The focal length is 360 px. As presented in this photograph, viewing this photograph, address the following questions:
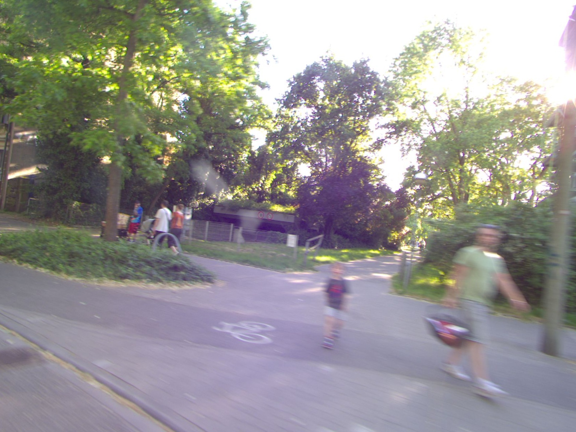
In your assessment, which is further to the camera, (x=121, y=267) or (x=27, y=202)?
(x=27, y=202)

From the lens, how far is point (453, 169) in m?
26.9

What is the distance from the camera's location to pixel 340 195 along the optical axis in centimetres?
2447

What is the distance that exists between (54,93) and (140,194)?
19997 mm

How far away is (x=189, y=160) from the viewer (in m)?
24.9

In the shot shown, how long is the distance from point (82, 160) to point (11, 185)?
23.4ft

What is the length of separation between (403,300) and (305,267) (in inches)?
179

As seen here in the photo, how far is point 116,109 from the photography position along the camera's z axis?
30.2ft

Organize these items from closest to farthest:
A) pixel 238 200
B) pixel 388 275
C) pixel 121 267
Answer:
pixel 121 267 → pixel 388 275 → pixel 238 200

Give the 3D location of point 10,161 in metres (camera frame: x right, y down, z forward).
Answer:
(-16.51, -3.15, 21.42)

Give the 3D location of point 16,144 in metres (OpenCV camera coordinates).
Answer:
(-16.28, -4.13, 21.59)

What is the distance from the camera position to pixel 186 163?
81.5 feet

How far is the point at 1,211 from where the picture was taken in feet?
69.4

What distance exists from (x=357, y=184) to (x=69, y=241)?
61.6ft

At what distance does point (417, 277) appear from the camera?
13.0 meters

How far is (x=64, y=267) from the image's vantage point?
7.43 meters

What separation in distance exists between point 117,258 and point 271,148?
28115mm

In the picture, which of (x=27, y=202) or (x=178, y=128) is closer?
(x=178, y=128)

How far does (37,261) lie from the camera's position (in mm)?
7737

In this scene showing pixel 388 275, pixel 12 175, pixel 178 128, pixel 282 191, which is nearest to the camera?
pixel 388 275

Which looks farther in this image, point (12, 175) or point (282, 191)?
point (282, 191)

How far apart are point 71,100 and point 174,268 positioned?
5.63 metres

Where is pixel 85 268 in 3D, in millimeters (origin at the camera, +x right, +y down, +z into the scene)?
(-4243, 1063, 7474)
